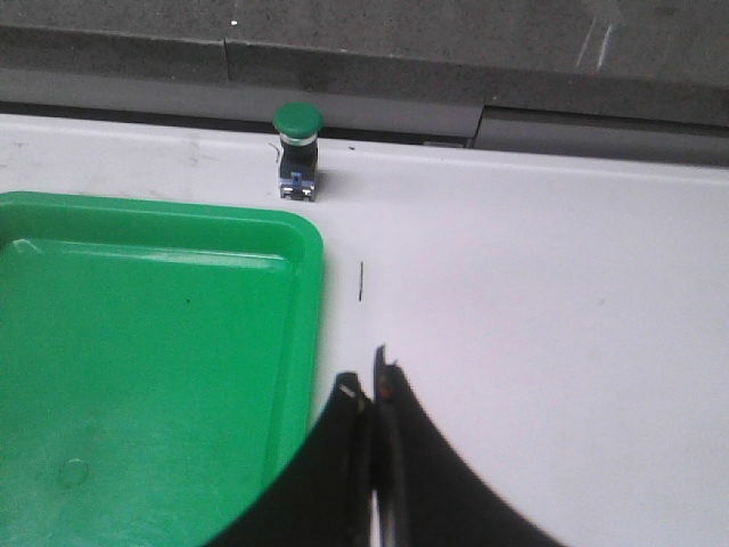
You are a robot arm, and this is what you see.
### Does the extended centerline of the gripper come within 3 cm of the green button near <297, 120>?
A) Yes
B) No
B) No

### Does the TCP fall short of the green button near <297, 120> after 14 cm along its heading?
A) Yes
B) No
A) Yes

